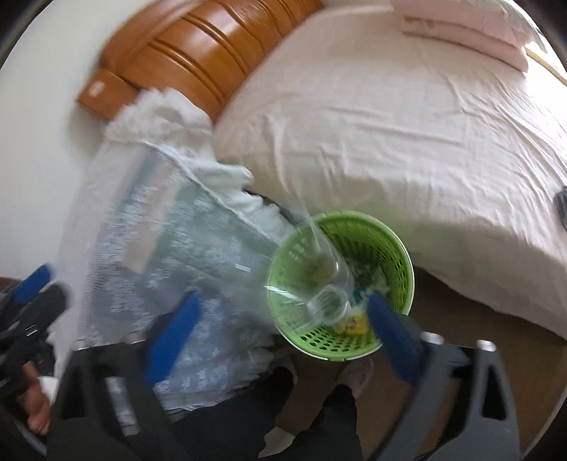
Tell me if the spot at pixel (381, 393) is farther away than the spot at pixel (448, 276).
Answer: yes
How far from the camera would you say the spot at pixel (205, 212) is? No need to be exact.
Answer: around 32 cm
Need depth of the spot at pixel (255, 324) from the camera. No need to be exact.
Answer: around 53 cm
From the camera, how far is the spot at pixel (298, 232)? No need to be exact.
Answer: around 41 cm
The spot at pixel (106, 142) vs the spot at pixel (459, 323), which is nearer the lens?
Answer: the spot at pixel (106, 142)
